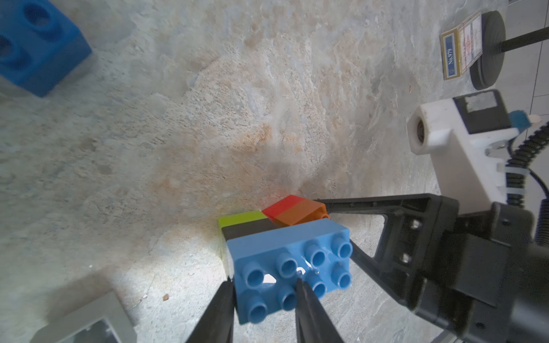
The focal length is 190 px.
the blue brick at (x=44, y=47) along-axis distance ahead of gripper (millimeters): 22
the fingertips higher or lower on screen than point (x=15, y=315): higher
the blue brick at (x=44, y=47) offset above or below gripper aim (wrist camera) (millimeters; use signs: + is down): -98
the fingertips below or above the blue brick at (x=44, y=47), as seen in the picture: below
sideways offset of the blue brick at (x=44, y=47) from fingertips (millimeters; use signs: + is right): -82
